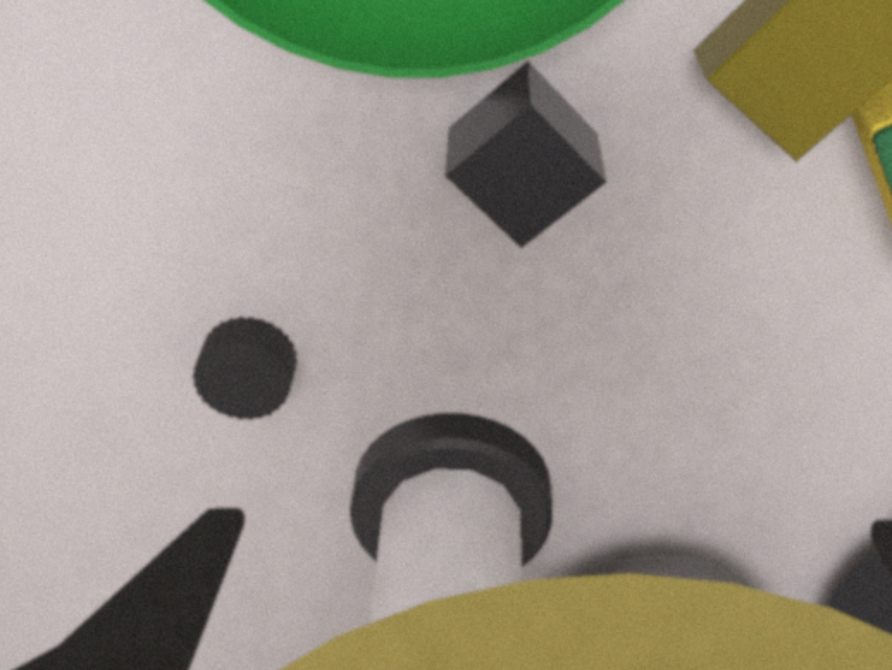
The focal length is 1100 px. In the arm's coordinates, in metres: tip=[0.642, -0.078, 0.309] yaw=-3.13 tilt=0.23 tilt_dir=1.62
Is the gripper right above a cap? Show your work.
Cap: pixel (245, 369)
Going straight down, the gripper lands at: (523, 10)
Offset right in the image ~ -0.107 m
Offset up in the image ~ -0.158 m
Image right, in the arm's axes = (cos(yaw), sin(yaw)) = (cos(-3.13), sin(-3.13)) = (-1.000, -0.012)
Image up, in the arm's axes = (-sin(yaw), cos(yaw)) = (0.012, -1.000)
Move = offset right * image right + offset up * image up = -0.107 * (-1.000, -0.012) + (-0.158) * (0.012, -1.000) = (0.105, 0.159) m
New position = tip + move = (0.642, -0.078) + (0.105, 0.159) = (0.747, 0.081) m
Distance to move = sqrt(0.105**2 + 0.159**2) = 0.191 m
Lined up (within 0.02 m)? 0.191 >= 0.02, so no
